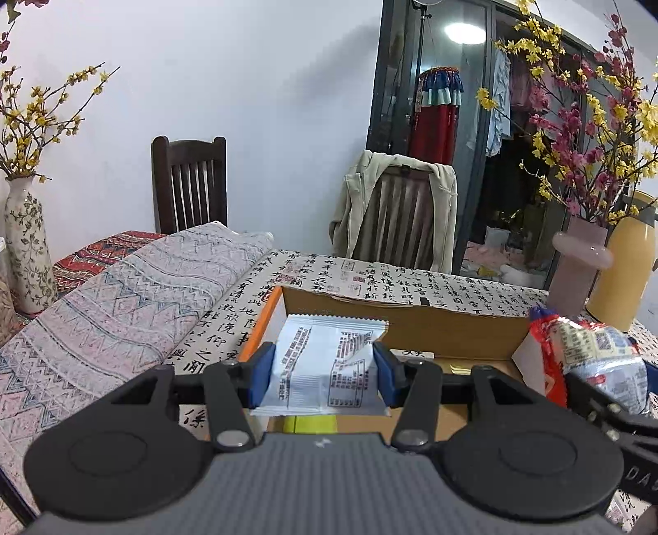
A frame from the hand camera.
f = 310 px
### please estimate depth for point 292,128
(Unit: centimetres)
164.1 cm

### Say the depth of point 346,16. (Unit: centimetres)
140.2 cm

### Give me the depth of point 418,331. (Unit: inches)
13.1 in

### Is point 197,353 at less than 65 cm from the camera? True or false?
true

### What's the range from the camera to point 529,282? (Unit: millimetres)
2678 mm

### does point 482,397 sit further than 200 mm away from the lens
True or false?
false

